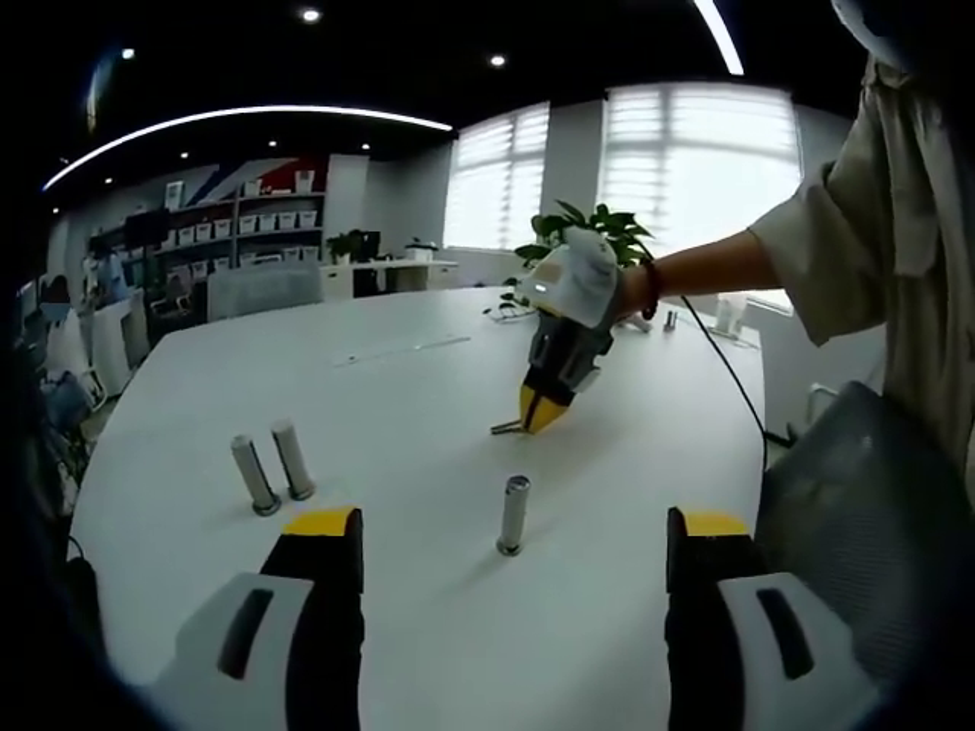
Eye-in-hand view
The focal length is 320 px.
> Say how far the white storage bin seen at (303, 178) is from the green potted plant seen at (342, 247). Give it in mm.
approx. 2321 mm
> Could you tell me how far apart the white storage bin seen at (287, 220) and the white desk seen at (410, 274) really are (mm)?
approx. 2563 mm
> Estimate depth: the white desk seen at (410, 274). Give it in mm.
approx. 3379 mm
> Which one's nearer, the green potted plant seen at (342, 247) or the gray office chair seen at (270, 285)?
the gray office chair
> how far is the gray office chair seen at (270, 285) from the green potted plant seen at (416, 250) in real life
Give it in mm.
approx. 2965 mm
